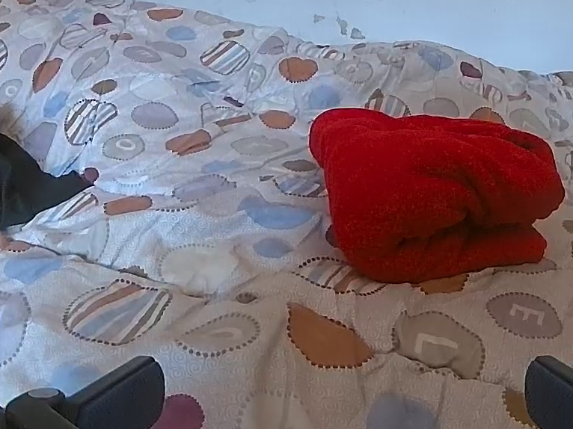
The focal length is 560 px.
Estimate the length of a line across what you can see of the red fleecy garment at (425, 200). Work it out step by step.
Real size ≈ 18.4 cm
Edge pixels: (327, 191), (552, 212)
Apparent size = √((552 - 327)² + (212 - 191)²) = 226 px
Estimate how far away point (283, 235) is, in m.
0.47
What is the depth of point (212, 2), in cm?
166.1
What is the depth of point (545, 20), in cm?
157.6
